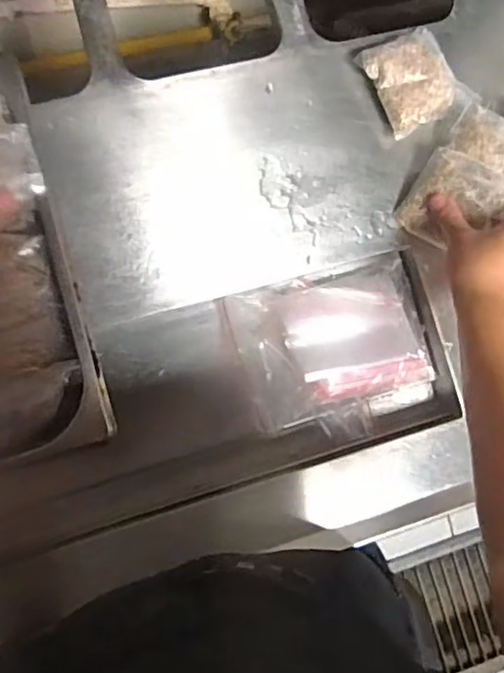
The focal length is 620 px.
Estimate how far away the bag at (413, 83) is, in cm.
58.6
